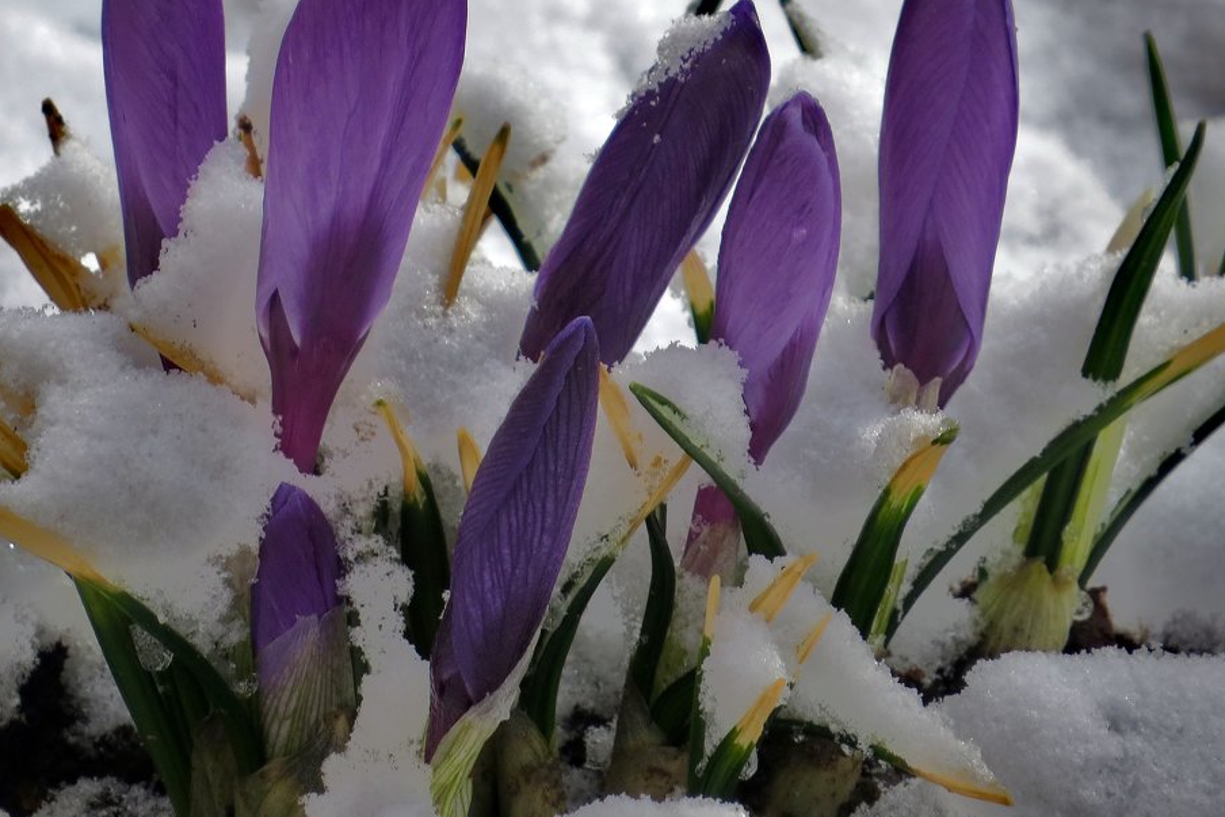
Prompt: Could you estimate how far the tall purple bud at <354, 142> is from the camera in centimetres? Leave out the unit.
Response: 14.7

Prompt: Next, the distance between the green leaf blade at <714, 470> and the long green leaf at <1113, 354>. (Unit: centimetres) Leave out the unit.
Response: 3.9

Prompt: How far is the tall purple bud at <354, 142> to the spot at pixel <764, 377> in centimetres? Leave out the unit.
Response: 3.7

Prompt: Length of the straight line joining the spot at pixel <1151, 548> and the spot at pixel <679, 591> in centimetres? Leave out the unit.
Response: 6.2

